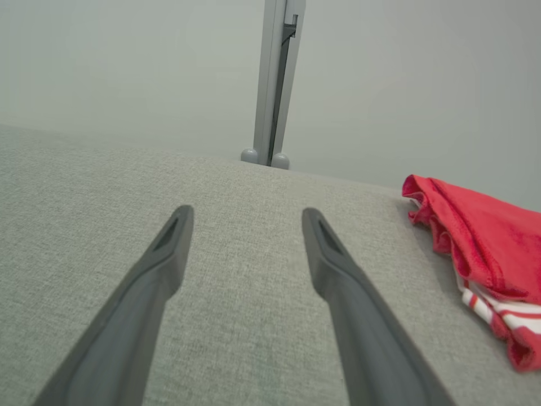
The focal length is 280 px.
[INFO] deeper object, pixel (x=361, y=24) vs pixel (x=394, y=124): pixel (x=394, y=124)
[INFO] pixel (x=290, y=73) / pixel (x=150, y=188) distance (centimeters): 37.5
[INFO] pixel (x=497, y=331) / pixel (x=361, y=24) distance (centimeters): 46.1
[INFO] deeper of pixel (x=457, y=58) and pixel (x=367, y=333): pixel (x=457, y=58)
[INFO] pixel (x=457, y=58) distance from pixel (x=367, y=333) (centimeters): 54.5
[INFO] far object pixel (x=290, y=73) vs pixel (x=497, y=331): pixel (x=290, y=73)
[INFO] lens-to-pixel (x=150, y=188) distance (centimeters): 25.0
